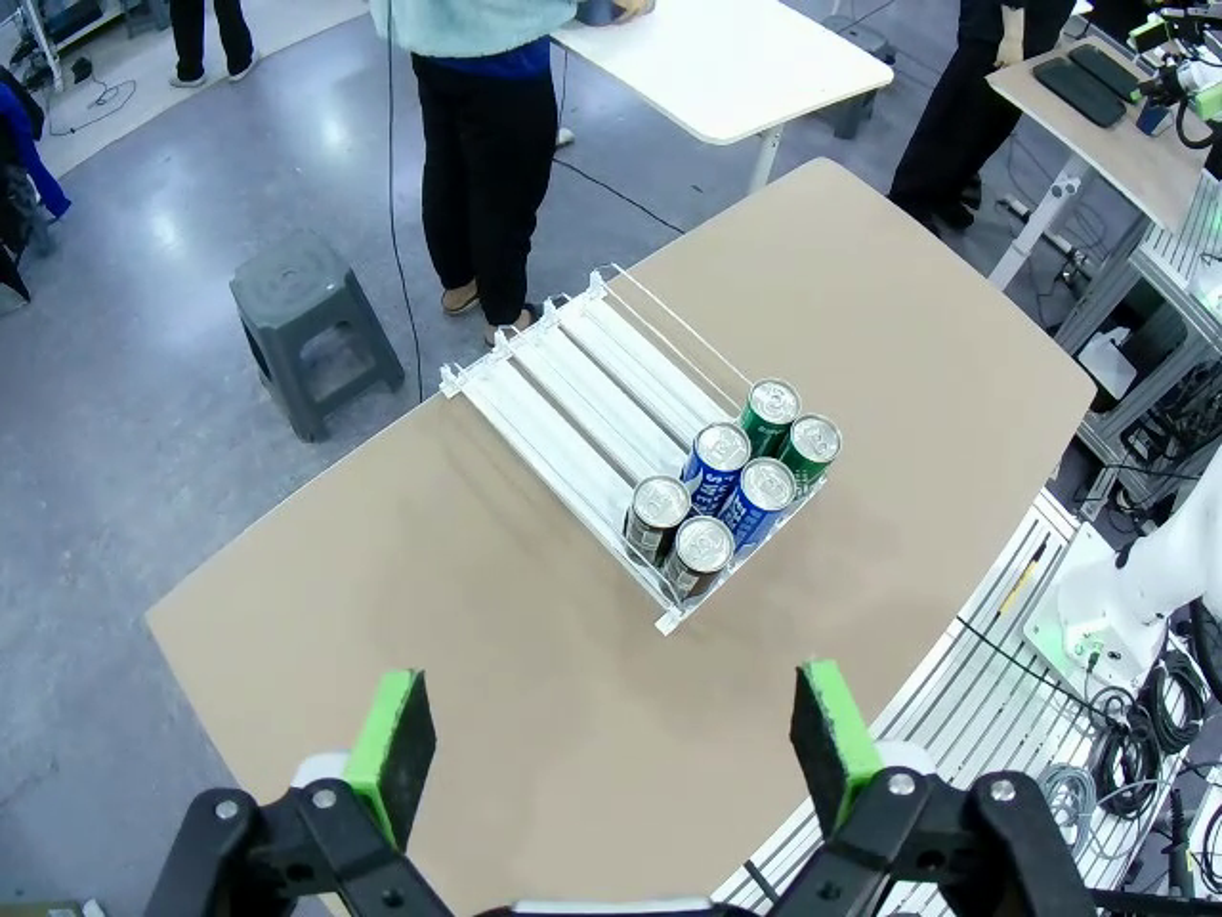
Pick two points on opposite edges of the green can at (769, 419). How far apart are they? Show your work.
True size ~ 4.7 cm
Edge pixels: (743, 410), (790, 427)
Size in the image = sqrt((790 - 743)**2 + (427 - 410)**2) = 50 px
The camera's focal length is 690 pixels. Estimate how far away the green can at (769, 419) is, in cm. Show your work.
Distance = focal length * true size / size in the image = 690 * 4.7 / 50 = 64.9 cm
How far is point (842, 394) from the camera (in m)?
0.821
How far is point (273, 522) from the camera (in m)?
0.688
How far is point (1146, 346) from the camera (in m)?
1.744
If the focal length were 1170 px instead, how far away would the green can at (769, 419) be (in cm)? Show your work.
Distance = focal length * true size / size in the image = 1170 * 4.7 / 50 = 110.0 cm
